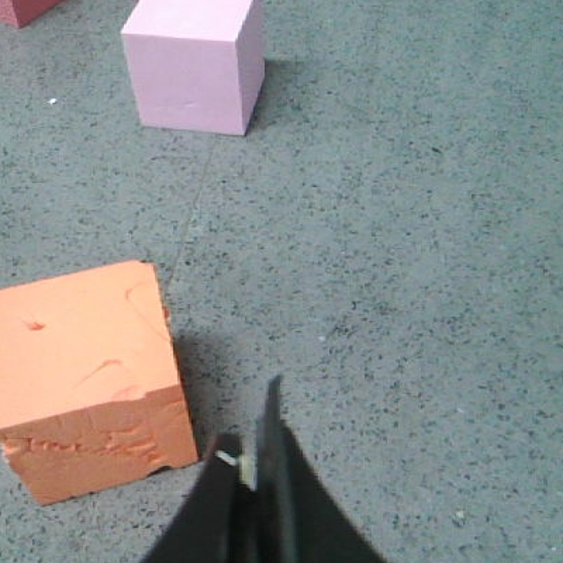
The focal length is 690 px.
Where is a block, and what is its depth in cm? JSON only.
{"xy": [85, 408], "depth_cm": 22.4}
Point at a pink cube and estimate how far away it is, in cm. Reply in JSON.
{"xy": [16, 0], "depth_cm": 47.5}
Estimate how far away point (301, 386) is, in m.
0.292
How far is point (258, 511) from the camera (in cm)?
9.4
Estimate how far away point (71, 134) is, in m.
0.410
